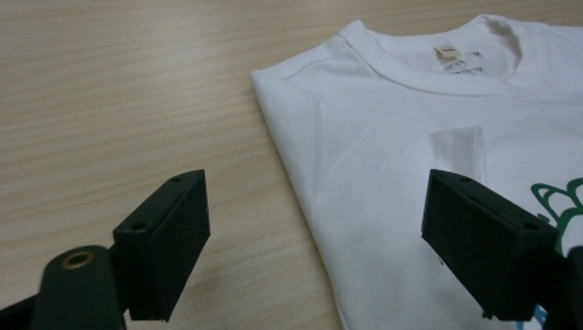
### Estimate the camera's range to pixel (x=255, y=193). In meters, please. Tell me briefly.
Close to 0.136 m.

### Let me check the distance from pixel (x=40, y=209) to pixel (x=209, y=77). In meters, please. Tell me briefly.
About 0.104 m apart.

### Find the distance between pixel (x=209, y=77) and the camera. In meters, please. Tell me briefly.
Roughly 0.176 m.

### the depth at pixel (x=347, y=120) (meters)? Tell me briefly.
Roughly 0.160 m from the viewpoint.

